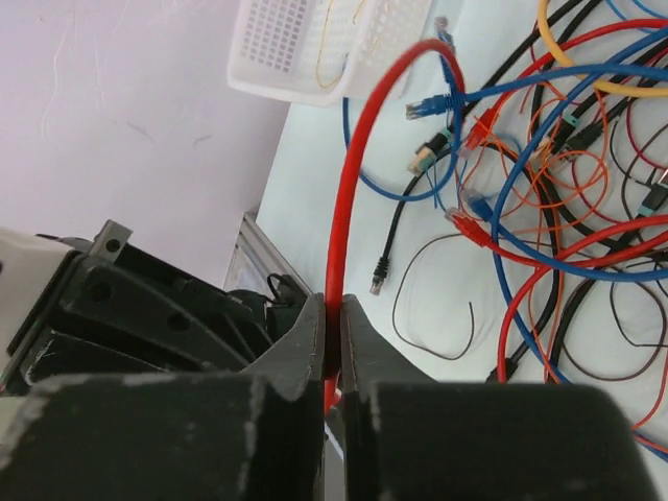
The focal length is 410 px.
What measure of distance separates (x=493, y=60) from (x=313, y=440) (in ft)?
1.337

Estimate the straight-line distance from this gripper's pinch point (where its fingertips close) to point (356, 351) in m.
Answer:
0.061

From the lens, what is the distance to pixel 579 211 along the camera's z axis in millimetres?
304

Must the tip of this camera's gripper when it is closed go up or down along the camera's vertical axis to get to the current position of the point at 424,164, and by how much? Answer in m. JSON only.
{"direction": "up", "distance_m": 0.104}

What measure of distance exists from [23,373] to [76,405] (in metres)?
0.161

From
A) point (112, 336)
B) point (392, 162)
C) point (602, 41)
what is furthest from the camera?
point (392, 162)

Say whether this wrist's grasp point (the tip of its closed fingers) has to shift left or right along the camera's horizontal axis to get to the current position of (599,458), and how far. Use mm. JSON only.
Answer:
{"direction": "right", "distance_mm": 20}

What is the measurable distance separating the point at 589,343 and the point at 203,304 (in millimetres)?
268

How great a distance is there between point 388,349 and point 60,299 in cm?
14.3

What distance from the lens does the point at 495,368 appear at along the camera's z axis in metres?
0.347

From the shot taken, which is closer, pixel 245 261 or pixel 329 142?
pixel 329 142

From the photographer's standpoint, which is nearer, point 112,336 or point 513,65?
point 112,336

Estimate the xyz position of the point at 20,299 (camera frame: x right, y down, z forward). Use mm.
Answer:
(-131, 19, 165)

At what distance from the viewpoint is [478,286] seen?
0.372 metres

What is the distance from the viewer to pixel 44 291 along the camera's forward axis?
6.61 inches

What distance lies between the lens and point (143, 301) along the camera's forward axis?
6.74 inches

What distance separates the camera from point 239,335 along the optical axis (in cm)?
21.5

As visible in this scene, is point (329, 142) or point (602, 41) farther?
point (329, 142)

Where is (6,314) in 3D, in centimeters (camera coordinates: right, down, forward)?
(-13.5, 2.5, 16.4)

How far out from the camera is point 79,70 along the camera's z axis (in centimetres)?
56.1

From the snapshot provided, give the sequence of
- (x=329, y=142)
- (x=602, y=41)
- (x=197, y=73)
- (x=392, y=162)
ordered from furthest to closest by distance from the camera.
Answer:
(x=197, y=73) > (x=329, y=142) > (x=392, y=162) > (x=602, y=41)

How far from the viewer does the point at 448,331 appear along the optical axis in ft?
1.298

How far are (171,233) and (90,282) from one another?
62.0 centimetres

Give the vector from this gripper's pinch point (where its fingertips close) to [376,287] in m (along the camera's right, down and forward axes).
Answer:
(0.043, 0.022, 0.309)

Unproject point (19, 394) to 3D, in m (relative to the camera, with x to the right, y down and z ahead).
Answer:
(-0.126, 0.056, 0.159)

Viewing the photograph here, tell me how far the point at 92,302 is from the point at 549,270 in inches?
11.29

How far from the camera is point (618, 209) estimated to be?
28.4 centimetres
